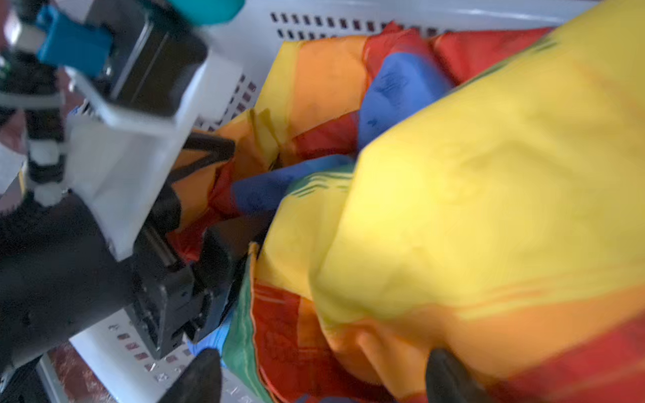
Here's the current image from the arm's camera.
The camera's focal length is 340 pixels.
What's the z-distance of the spot at pixel (528, 63) from the camera?
Answer: 9.2 cm
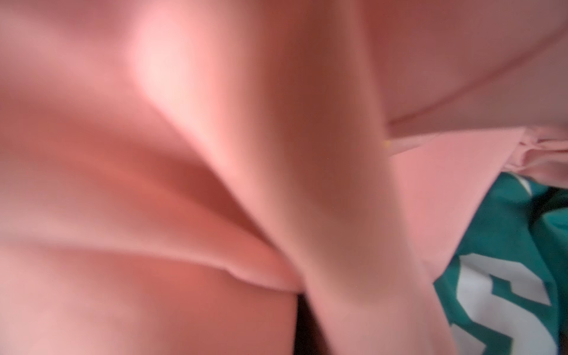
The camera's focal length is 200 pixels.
What's the z-distance of the spot at pixel (299, 328) from the camera?
Answer: 6.8 cm
